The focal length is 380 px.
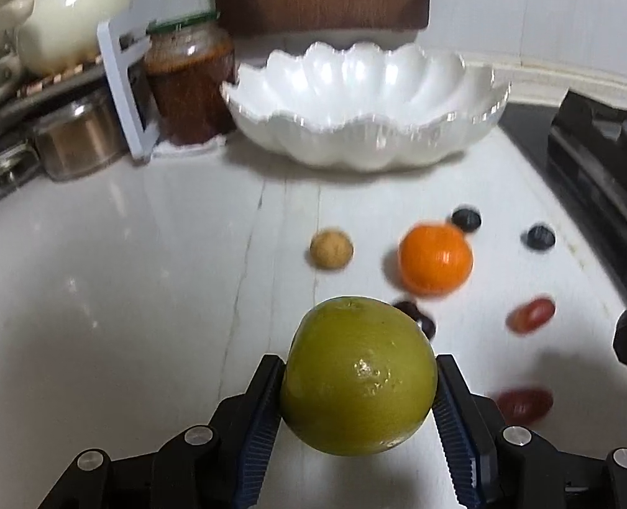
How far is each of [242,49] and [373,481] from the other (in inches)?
20.62

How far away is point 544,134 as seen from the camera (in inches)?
14.61

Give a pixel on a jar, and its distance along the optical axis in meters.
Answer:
[187,84], 0.354 meters

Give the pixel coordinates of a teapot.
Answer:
[73, 12]

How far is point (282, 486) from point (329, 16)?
18.96 inches

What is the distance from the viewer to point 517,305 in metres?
0.208

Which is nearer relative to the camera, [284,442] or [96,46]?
[284,442]

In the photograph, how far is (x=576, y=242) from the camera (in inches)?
9.57

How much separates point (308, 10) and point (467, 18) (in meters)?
0.218

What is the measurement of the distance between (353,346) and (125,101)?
1.190 feet

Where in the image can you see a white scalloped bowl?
(368, 112)

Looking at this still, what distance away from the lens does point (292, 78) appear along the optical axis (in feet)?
1.415

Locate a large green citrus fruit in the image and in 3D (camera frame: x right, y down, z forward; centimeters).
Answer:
(358, 385), at (1.0, 3.1, 8.6)

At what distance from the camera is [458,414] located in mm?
79

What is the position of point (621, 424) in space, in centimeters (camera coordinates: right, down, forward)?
(16.1, 9.1, 13.8)

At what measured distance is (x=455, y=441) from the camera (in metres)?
0.076

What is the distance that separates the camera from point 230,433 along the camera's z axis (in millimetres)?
77

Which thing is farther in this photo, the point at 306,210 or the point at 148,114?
the point at 148,114

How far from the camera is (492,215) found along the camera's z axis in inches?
10.81

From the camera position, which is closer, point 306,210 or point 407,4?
point 306,210

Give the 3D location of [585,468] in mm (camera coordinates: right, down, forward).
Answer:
(55, 45, 54)
